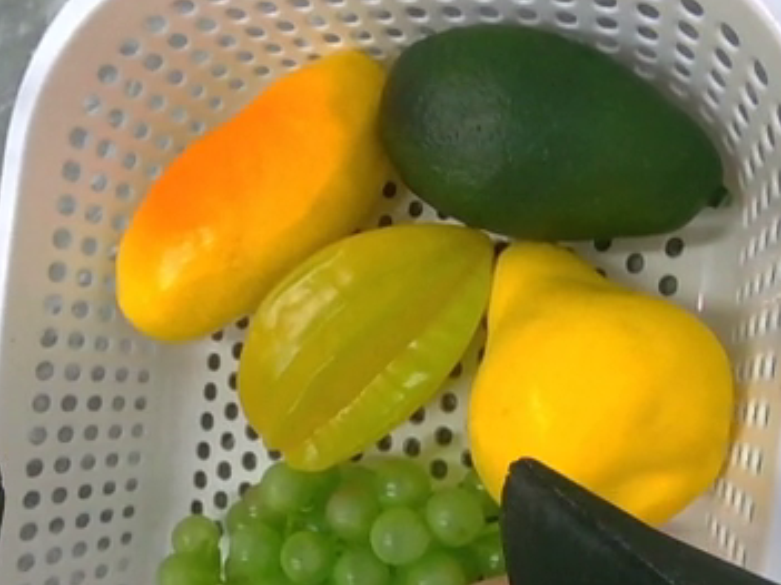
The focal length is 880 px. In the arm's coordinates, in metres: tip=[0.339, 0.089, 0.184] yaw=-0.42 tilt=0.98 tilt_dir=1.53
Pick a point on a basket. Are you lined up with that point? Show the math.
Basket: pixel (116, 432)
Where the gripper would land if lowered vertically: (505, 423)
Error right in the image: about -0.143 m
Error up in the image: about -0.007 m
Image right, in the arm's axes = (cos(yaw), sin(yaw)) = (cos(-0.42), sin(-0.42)) = (0.913, -0.408)
Image up, in the arm's axes = (-sin(yaw), cos(yaw)) = (0.408, 0.913)
Move = error right * image right + error up * image up = -0.143 * (0.913, -0.408) + (-0.007) * (0.408, 0.913) = (-0.133, 0.052) m
Target = tip + move = (0.339, 0.089) + (-0.133, 0.052) = (0.206, 0.141) m
Distance to move = sqrt((-0.133)^2 + 0.052^2) = 0.143 m
Lined up (within 0.02 m)? 0.143 >= 0.02, so no
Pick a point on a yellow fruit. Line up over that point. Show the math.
Yellow fruit: pixel (601, 381)
Where the gripper would land if lowered vertically: (505, 423)
Error right in the image: about 0.041 m
Error up in the image: about 0.015 m
Image right, in the arm's axes = (cos(yaw), sin(yaw)) = (cos(-0.42), sin(-0.42)) = (0.913, -0.408)
Image up, in the arm's axes = (-sin(yaw), cos(yaw)) = (0.408, 0.913)
Move = error right * image right + error up * image up = 0.041 * (0.913, -0.408) + 0.015 * (0.408, 0.913) = (0.044, -0.003) m
Target = tip + move = (0.339, 0.089) + (0.044, -0.003) = (0.383, 0.086) m
Distance to move = sqrt(0.044^2 + (-0.003)^2) = 0.044 m
Lined up already (within 0.02 m)? 0.044 >= 0.02, so no
